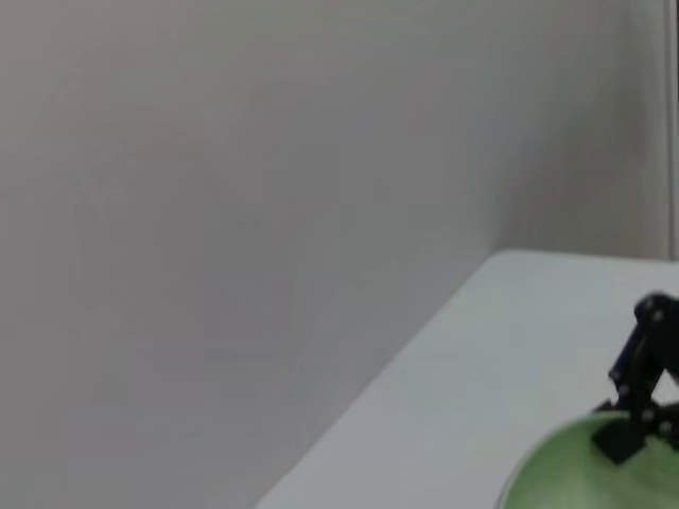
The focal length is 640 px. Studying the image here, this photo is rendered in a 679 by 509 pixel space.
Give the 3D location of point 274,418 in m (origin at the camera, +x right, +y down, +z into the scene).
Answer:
(-0.058, 0.160, 0.642)

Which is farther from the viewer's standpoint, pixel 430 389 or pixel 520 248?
pixel 520 248

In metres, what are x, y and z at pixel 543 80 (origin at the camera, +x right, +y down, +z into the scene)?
(0.331, -0.278, 1.020)

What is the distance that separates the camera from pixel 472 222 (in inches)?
35.45

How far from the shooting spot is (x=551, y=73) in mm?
1038

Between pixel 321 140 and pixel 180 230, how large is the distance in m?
0.190

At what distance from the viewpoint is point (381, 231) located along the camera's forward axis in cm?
74.5

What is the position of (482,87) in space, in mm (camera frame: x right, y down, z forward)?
(202, -230, 879)

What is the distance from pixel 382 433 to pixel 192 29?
43.3 centimetres

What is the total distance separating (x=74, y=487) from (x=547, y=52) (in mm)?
899

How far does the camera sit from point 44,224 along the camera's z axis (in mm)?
453

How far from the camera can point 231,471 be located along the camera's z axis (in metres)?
0.606

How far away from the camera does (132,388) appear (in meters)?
0.518

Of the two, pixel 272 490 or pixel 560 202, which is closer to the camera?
pixel 272 490

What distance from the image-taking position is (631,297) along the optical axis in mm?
775

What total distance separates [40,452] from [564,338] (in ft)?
1.794

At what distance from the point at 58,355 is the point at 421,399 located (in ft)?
1.277

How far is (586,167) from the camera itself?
3.883ft

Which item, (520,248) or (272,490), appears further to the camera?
(520,248)

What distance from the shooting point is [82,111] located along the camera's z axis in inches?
18.34

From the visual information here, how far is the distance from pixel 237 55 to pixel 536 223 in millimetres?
651
